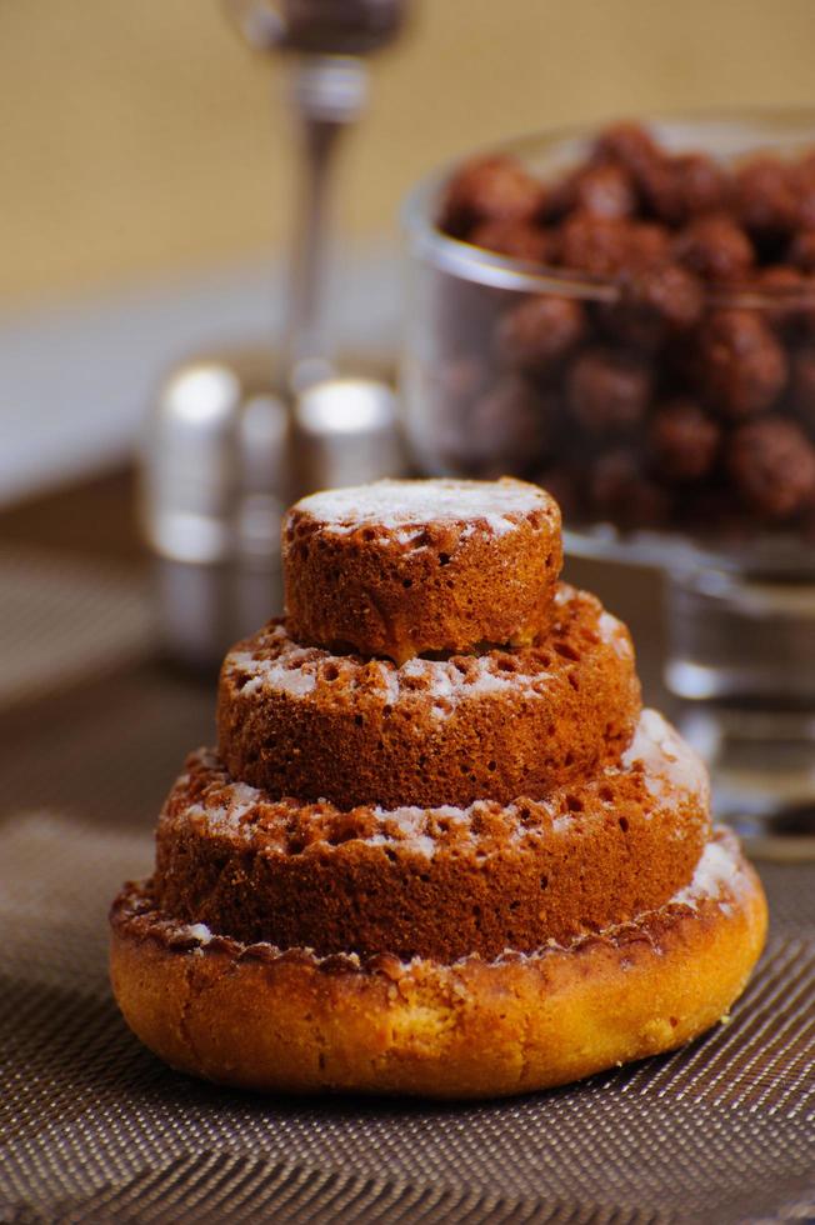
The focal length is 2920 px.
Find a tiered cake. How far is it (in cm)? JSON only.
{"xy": [431, 825], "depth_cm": 30.6}
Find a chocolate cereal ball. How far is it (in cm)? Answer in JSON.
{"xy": [609, 245], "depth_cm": 37.8}
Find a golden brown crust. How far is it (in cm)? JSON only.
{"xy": [431, 1005], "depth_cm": 30.4}
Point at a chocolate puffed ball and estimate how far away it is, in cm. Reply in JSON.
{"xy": [740, 364], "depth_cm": 36.5}
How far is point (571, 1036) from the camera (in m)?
0.307
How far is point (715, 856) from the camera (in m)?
0.330
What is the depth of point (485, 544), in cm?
30.9
